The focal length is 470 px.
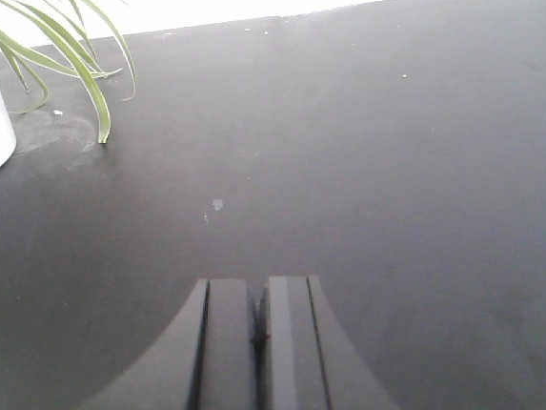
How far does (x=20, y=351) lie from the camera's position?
0.278 meters

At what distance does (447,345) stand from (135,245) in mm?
217

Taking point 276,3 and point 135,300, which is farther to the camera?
point 276,3

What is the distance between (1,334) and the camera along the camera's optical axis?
0.951 ft

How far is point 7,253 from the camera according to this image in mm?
353

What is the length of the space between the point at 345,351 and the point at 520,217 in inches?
10.78

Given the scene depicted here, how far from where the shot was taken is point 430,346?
9.88 inches

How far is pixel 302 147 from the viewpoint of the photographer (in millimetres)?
423

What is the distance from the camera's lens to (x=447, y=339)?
9.96 inches

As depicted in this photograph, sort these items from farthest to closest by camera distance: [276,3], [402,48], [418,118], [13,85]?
[276,3], [13,85], [402,48], [418,118]

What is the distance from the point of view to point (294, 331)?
0.096 meters

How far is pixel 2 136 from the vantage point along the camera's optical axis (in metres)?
0.455

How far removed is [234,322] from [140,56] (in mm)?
647

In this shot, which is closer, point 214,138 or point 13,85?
point 214,138

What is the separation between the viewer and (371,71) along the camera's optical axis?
53.2cm

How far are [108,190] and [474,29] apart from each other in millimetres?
485

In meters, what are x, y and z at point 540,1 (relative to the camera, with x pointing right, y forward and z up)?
(0.364, 0.643, 0.277)

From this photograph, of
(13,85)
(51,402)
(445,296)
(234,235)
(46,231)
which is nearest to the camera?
(51,402)

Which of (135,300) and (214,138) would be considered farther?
(214,138)

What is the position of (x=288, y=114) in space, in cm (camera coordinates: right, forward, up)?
(1.6, 47.6, 9.2)

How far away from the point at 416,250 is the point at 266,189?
0.129m

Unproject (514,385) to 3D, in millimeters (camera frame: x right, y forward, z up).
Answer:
(114, 229, -85)

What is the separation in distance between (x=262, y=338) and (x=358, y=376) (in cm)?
2.5
